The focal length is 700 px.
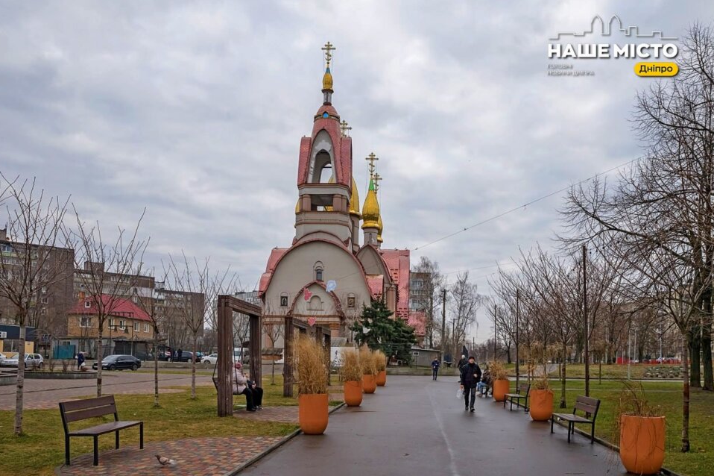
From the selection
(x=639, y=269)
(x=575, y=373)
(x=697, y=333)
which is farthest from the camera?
(x=575, y=373)

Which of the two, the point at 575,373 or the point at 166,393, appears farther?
the point at 575,373

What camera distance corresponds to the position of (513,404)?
2423 centimetres

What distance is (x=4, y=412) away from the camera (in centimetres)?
1722

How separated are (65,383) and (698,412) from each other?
995 inches

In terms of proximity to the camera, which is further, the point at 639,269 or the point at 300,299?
the point at 300,299

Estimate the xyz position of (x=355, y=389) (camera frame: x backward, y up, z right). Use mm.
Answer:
(-21635, -4650, -36)

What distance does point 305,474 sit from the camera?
33.6 feet

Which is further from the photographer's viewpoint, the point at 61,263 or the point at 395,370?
the point at 395,370

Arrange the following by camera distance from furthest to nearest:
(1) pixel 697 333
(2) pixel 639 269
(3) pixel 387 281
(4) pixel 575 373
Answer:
(3) pixel 387 281 → (4) pixel 575 373 → (1) pixel 697 333 → (2) pixel 639 269

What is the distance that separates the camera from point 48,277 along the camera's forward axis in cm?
1656

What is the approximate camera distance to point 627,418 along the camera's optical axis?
1064 cm

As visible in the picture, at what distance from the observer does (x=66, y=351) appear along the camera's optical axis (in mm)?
67208

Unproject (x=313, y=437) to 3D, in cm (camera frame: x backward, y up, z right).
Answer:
(-1421, -404, -88)

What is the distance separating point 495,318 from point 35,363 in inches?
1236

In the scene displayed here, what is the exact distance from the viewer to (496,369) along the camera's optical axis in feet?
86.6

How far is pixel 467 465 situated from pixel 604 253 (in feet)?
42.9

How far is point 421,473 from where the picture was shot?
34.2ft

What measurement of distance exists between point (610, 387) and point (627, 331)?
52.9ft

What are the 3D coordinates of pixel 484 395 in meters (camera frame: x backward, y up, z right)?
(-28.41, -6.37, 5.13)

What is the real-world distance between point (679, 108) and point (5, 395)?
22923 mm

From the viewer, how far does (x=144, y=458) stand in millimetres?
11218

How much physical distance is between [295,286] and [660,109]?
48932 mm
